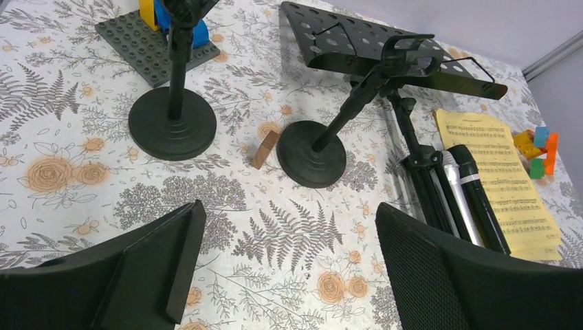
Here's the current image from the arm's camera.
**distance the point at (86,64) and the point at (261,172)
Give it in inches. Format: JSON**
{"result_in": 11.1}

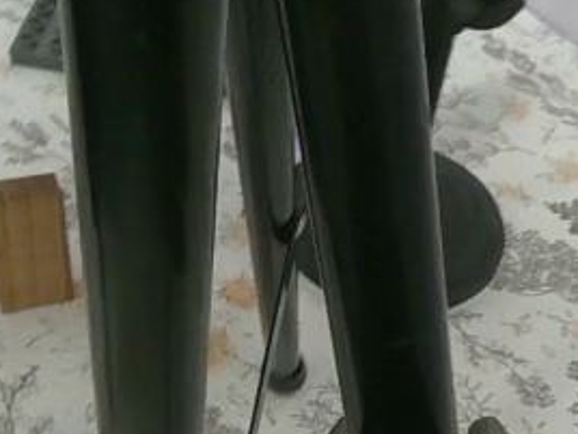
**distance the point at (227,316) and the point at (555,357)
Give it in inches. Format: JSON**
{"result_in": 5.9}

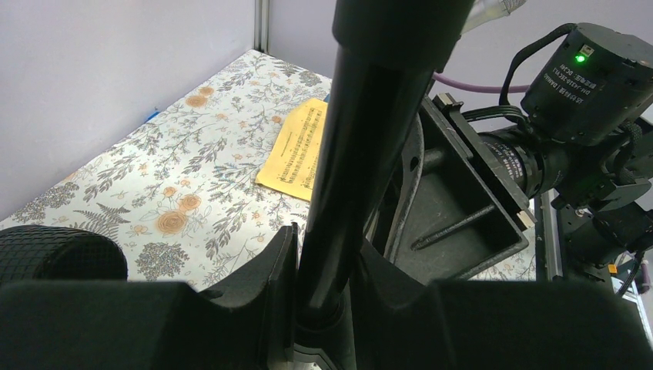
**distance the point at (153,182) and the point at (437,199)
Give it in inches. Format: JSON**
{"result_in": 18.3}

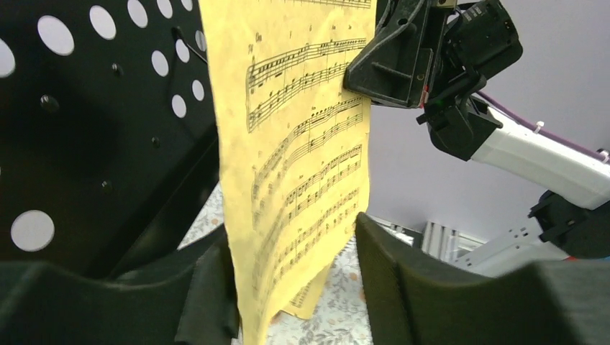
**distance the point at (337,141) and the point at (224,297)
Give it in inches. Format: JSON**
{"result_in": 5.7}

